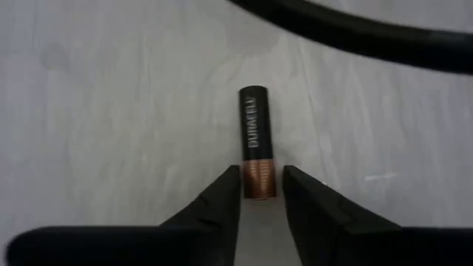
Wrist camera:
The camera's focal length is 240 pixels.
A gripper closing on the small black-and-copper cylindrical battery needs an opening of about 1.2 centimetres.
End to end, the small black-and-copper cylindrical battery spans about 4.8 centimetres.
